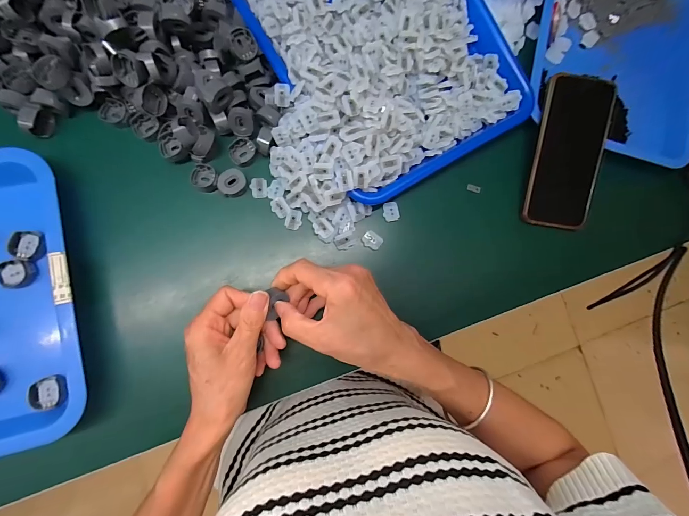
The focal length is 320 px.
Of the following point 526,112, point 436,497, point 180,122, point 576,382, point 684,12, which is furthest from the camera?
point 576,382

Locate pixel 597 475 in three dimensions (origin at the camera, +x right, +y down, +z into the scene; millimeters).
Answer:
(194, 167, 245)

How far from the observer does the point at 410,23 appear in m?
0.348

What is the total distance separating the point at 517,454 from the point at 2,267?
0.511 metres

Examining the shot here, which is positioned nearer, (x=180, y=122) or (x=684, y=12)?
(x=180, y=122)

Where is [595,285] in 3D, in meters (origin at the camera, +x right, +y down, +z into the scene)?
(0.786, 0.088, 1.000)

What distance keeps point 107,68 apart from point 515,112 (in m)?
0.423

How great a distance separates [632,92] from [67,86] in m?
0.644

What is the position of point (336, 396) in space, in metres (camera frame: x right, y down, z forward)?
(-0.009, 0.146, 0.338)

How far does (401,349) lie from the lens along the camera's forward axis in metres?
0.267

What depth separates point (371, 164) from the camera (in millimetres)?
327

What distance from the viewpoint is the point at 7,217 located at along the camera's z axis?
30.2cm

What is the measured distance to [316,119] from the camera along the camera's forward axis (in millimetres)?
318

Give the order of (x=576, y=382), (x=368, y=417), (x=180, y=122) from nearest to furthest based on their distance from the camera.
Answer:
(x=368, y=417) < (x=180, y=122) < (x=576, y=382)

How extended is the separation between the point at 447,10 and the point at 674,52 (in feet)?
0.991

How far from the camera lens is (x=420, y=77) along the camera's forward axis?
1.188 feet

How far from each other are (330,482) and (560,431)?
23.0 cm

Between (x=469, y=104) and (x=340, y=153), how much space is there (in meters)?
0.169

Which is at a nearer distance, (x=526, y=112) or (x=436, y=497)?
(x=436, y=497)

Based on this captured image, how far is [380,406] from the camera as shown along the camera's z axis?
30.2 centimetres

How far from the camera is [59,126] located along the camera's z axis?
32.6 centimetres

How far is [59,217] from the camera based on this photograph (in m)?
0.292

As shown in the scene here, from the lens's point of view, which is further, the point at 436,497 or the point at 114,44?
the point at 114,44
